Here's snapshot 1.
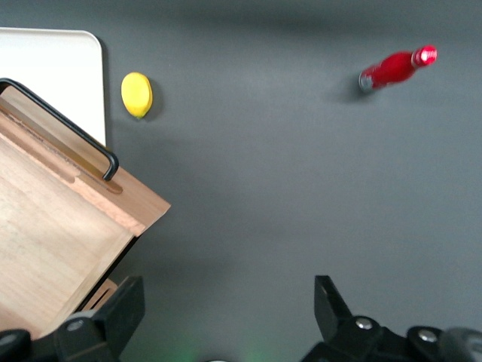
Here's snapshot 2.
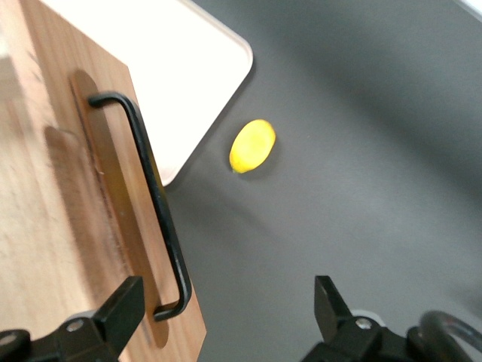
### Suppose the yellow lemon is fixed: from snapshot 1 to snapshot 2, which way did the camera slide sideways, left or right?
left

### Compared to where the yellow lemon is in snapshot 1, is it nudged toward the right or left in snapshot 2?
right

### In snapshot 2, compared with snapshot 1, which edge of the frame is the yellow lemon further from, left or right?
left

